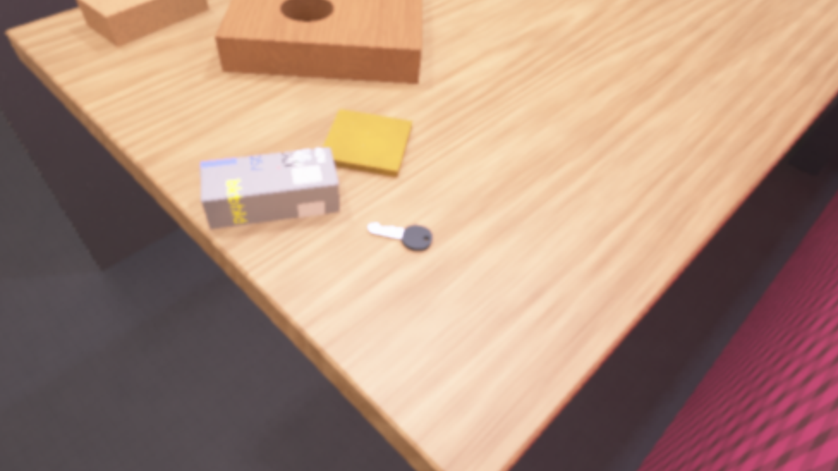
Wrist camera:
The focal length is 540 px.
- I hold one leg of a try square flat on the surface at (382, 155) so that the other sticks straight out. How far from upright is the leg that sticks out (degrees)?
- 0 deg.
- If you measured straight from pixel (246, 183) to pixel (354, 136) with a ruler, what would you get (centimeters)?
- 10.2 cm.
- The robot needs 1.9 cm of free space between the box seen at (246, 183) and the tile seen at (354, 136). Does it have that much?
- No.
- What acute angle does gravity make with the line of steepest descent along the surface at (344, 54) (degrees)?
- 1 deg.
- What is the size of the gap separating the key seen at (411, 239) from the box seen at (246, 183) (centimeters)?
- 2.4 cm.
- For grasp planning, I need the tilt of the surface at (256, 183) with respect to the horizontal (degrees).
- 0 deg.
